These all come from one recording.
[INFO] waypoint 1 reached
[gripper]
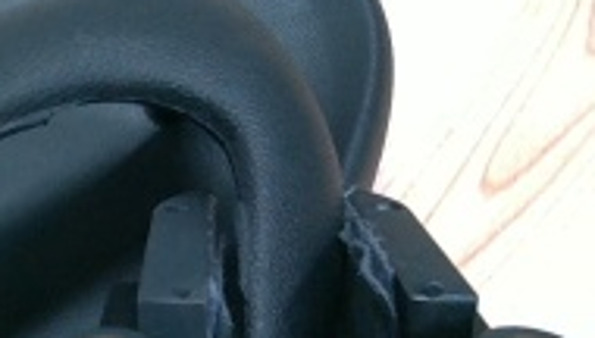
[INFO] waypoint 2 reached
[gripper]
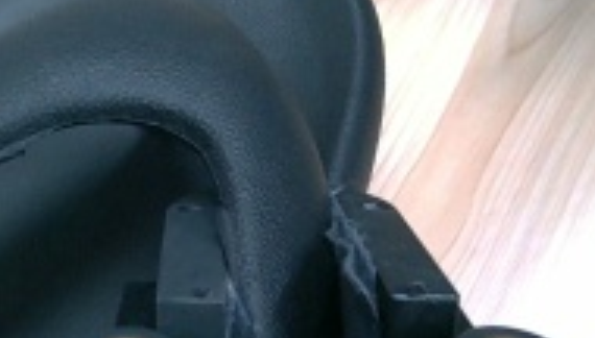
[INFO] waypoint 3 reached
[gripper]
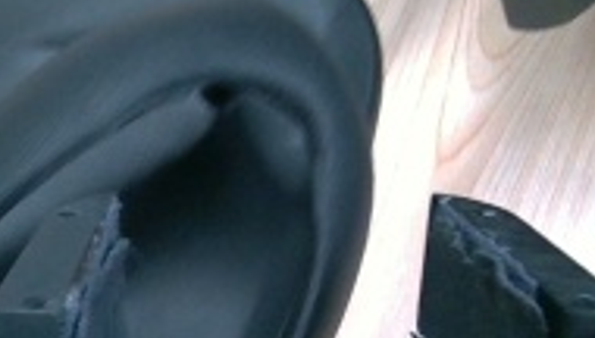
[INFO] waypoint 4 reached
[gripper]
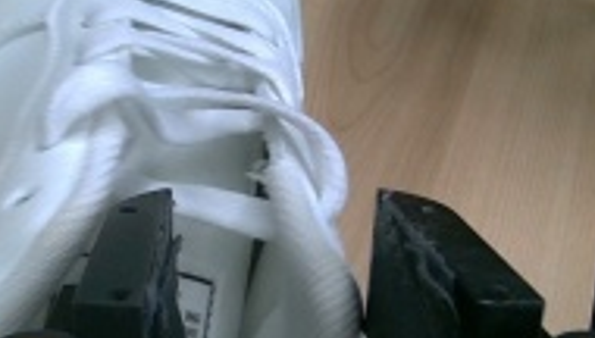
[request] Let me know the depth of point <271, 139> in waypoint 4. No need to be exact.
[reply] 5 inches.
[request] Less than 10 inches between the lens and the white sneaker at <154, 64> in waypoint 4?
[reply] Yes.
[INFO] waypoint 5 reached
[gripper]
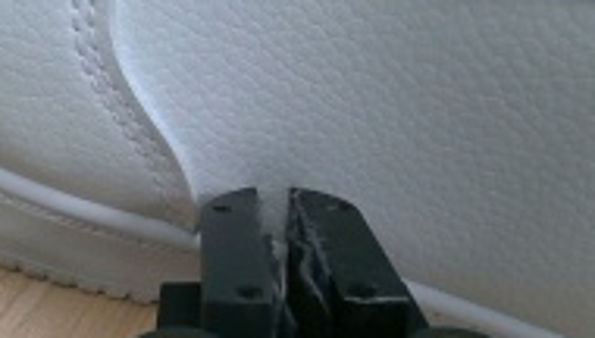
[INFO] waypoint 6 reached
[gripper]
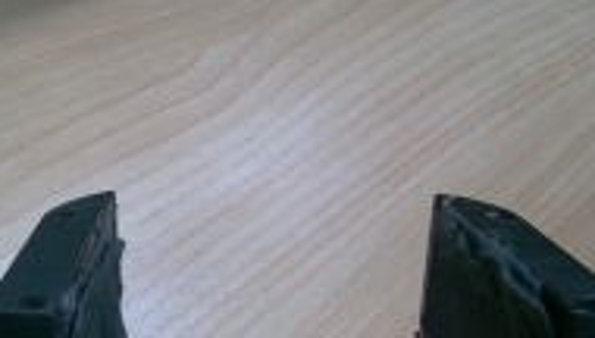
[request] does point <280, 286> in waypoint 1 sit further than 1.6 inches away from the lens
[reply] Yes.
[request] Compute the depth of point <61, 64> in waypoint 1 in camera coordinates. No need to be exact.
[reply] 4 inches.
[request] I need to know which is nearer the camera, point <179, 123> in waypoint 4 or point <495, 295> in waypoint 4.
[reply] Point <495, 295> in waypoint 4.
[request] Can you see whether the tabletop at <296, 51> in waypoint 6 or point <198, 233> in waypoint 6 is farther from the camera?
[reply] The tabletop at <296, 51> in waypoint 6.
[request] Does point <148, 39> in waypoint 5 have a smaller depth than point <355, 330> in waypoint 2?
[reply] No.
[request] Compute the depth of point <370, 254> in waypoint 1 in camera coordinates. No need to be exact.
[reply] 3 inches.
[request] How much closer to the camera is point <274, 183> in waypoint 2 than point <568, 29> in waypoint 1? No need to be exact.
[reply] 4 inches.
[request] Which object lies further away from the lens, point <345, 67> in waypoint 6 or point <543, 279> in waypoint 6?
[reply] Point <345, 67> in waypoint 6.
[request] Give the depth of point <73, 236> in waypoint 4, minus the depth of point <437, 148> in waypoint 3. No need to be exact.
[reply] -5 inches.
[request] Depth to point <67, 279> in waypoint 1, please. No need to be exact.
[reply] 5 inches.
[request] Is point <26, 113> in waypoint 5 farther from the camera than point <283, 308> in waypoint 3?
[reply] No.
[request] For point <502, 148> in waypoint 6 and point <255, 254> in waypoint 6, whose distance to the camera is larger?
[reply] Point <502, 148> in waypoint 6.
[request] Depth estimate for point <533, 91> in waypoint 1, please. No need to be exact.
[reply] 8 inches.
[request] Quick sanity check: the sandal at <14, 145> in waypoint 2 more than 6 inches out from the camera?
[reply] No.
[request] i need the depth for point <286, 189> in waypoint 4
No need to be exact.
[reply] 4 inches.
